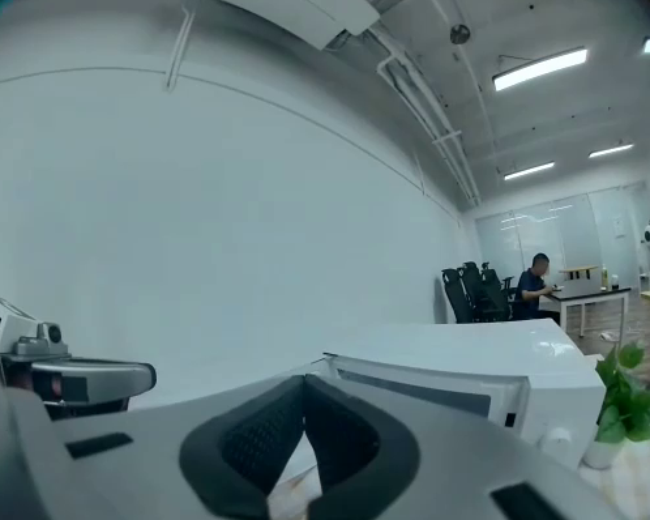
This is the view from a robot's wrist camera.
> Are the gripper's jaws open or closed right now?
The gripper looks closed or nearly closed, with its dark fingers meeting at the tips.
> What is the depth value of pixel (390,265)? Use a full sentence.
Relative to the camera, pixel (390,265) sits at a depth of 1.35m.
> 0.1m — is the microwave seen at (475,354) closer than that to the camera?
No.
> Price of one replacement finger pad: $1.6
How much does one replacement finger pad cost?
$1.6 per pad
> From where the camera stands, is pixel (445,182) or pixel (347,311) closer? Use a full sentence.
Of pixel (445,182) and pixel (347,311), the camera is closer to pixel (347,311).
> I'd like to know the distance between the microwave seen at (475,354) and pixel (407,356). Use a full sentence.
As the crow flies, the microwave seen at (475,354) to pixel (407,356) is 0.11m.
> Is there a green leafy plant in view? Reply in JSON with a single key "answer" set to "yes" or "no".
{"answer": "yes"}
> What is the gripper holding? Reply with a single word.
Nothing
